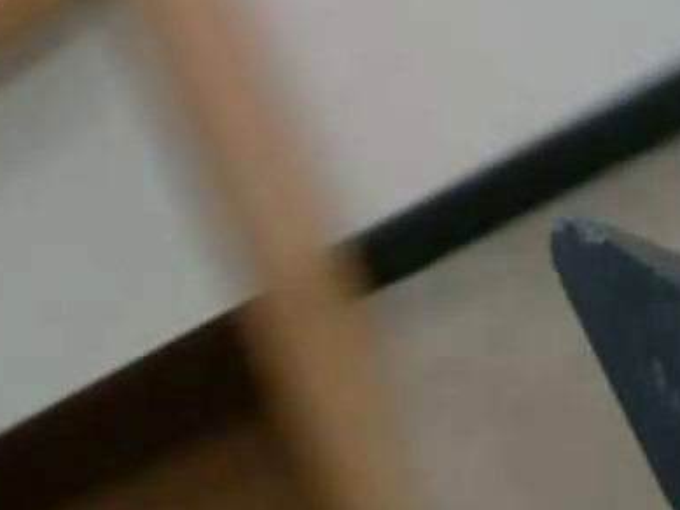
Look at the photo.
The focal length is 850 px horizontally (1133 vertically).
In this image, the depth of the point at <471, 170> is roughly 80.6cm.
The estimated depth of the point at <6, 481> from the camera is 78.3cm.
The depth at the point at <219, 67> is 47.1cm.
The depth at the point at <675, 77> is 79.6cm.
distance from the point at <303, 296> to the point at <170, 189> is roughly 13.2cm
